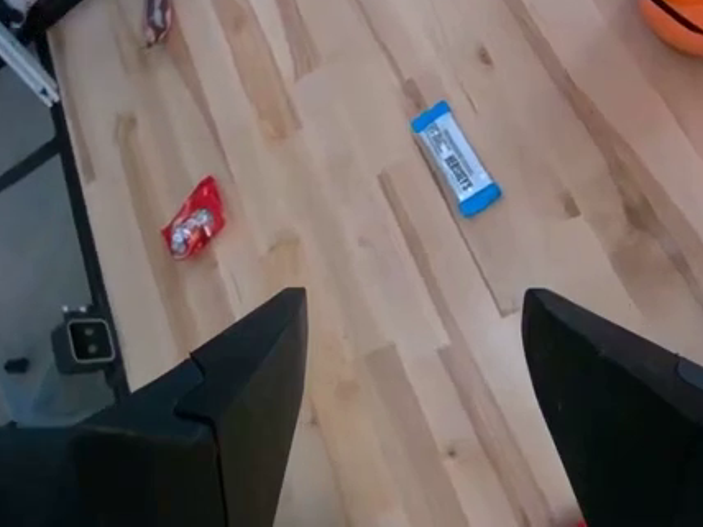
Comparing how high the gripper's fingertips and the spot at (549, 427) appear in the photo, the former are higher.
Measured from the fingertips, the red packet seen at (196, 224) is 0.446 m away.
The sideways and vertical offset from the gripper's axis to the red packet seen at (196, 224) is 0.186 m to the left and 0.122 m down.
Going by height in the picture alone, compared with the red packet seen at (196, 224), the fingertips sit lower.
